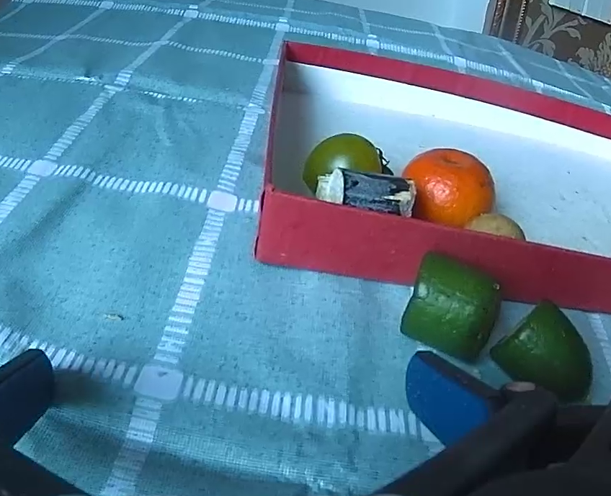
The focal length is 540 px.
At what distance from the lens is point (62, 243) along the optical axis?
0.196 metres

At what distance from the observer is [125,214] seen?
8.62 inches

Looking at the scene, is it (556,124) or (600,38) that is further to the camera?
(600,38)

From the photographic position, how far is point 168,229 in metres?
0.218

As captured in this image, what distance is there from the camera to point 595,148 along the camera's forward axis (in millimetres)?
368

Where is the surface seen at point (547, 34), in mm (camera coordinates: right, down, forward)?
(461, -382, 868)

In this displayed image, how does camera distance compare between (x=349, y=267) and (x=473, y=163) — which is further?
(x=473, y=163)

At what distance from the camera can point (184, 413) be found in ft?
0.488

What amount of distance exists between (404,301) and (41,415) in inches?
5.42

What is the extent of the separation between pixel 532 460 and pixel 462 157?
0.553 feet

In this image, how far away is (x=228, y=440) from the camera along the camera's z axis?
5.71 inches

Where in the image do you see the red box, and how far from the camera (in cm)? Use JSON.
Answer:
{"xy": [498, 262], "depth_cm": 20.2}

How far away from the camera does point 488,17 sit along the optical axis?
0.825m

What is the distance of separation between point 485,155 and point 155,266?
223 mm

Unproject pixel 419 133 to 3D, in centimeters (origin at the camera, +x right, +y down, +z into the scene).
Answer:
(7.3, -7.1, 32.9)

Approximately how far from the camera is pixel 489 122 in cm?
35.8

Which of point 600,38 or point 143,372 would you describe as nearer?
point 143,372

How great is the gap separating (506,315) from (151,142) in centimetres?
19.4
